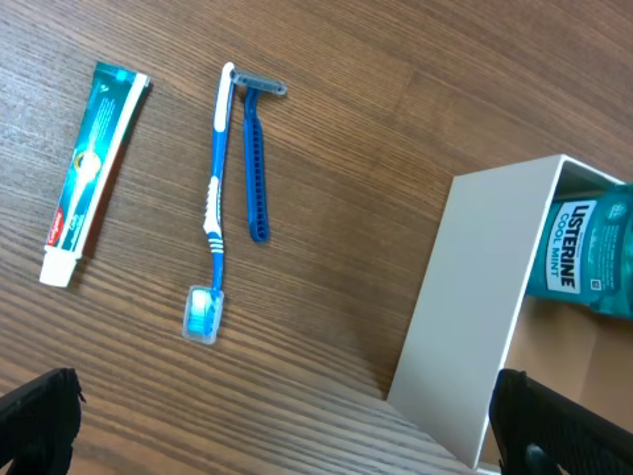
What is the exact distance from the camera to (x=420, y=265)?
0.340m

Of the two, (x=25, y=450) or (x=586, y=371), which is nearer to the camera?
(x=25, y=450)

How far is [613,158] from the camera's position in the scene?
0.400 m

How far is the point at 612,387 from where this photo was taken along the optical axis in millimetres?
367

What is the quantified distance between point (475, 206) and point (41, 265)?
0.960 feet

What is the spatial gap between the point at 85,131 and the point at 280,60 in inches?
5.59

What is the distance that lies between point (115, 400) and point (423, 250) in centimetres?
24.6

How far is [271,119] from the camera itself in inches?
11.99

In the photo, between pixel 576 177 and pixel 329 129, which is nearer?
pixel 576 177

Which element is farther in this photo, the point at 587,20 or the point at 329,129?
the point at 587,20

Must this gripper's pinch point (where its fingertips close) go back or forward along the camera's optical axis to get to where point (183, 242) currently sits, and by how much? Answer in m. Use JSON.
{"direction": "forward", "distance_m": 0.191}

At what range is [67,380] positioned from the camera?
0.087 m

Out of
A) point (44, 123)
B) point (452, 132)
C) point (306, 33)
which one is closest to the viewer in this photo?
point (44, 123)

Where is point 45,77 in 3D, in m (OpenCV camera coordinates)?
(-0.173, -0.102, 0.260)

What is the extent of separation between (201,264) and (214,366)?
71 mm

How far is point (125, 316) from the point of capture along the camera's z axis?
0.274 m

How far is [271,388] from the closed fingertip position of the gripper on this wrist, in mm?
223

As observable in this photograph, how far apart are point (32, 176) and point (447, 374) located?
290 mm

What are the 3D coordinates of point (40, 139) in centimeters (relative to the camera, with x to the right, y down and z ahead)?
(-17.5, -6.2, 25.9)

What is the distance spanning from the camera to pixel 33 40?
0.848 ft

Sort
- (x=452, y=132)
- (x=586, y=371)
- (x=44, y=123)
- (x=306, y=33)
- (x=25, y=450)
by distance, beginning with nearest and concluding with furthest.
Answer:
(x=25, y=450) < (x=44, y=123) < (x=306, y=33) < (x=452, y=132) < (x=586, y=371)

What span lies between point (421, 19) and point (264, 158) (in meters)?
0.171

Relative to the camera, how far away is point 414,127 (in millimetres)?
339

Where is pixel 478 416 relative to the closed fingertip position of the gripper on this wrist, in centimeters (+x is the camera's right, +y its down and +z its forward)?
(9.5, 6.4, 14.4)

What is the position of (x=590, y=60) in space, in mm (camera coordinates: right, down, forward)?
(242, -157, 393)

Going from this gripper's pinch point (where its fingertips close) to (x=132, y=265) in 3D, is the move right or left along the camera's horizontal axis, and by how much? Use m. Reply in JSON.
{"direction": "left", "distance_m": 0.115}

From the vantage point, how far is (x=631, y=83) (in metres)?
0.407
